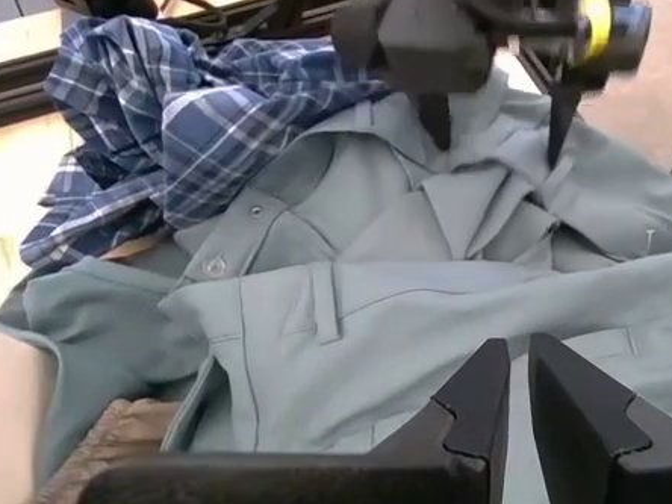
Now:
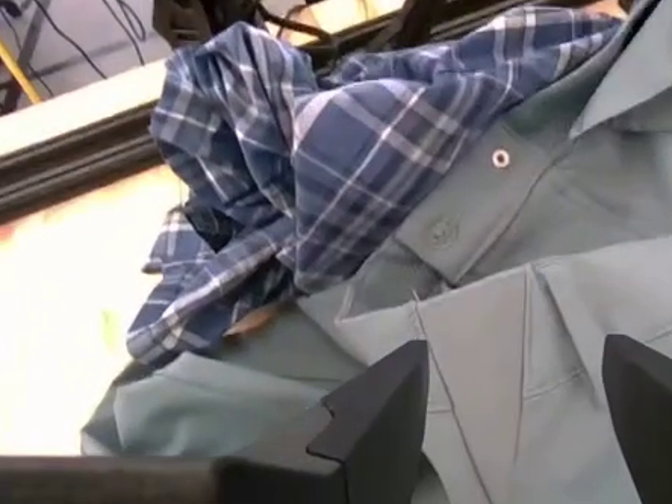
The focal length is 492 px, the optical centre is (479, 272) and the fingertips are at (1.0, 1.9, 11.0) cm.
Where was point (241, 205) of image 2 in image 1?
[126, 154]
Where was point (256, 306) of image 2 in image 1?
[135, 236]
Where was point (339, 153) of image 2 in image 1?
[196, 137]
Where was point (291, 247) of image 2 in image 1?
[160, 192]
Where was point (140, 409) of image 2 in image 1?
[49, 297]
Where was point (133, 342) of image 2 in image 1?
[26, 252]
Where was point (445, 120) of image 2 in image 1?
[276, 124]
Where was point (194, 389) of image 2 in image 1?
[97, 281]
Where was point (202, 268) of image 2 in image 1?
[88, 202]
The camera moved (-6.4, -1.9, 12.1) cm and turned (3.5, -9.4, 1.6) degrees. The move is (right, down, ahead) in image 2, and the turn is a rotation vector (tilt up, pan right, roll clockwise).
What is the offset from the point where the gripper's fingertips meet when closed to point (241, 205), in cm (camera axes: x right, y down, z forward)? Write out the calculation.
In image 1: (126, 154)
Lens distortion: small
Without the rotation = (126, 154) rotated by (-3.5, 9.4, -1.6) degrees = (237, 203)
Parallax in x = 237 - 241 = -4 px, too small to triangulate
Estimated depth ≈ 27.8 cm
Right of the camera = (x - centre x) * depth / focal length = (241 - 479) * 27.8 / 492 = -13.4 cm
Down from the camera = (y - centre y) * depth / focal length = (205 - 272) * 27.8 / 492 = -3.8 cm
From the fingertips = (right, down, depth) - fingertips = (-13.4, -3.8, 27.8) - (1.0, 1.9, 11.0) = (-14.4, -5.7, 16.8) cm
Is that point where the fingertips would close? no
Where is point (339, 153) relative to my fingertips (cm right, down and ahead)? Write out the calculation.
In image 1: (196, 137)
Lens distortion: too large to triangulate
Estimated depth ≈ 21.3 cm
Right of the camera = (x - centre x) * depth / focal length = (339 - 479) * 21.3 / 492 = -6.1 cm
Down from the camera = (y - centre y) * depth / focal length = (153 - 272) * 21.3 / 492 = -5.2 cm
From the fingertips = (right, down, depth) - fingertips = (-6.1, -5.2, 21.3) - (1.0, 1.9, 11.0) = (-7.1, -7.1, 10.3) cm
Is that point where the fingertips would close? no
